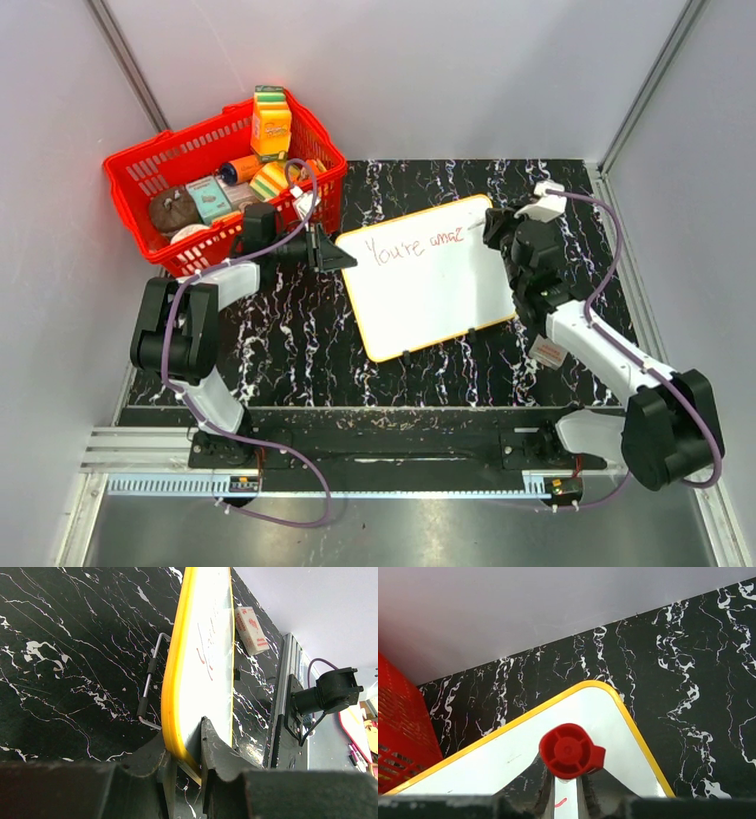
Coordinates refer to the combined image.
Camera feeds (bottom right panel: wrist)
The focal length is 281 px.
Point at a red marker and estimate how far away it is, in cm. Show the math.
Pixel: (568, 750)
Endpoints: (555, 727), (585, 772)
Apparent size = sqrt((585 - 555)^2 + (772 - 727)^2) = 54 px
Real size ≈ 1.7 cm
Depth = focal length * real size / apparent size = 281 * 1.7 / 54 = 8.8 cm
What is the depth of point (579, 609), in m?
0.53
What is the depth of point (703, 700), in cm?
39.3
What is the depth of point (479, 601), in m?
0.51
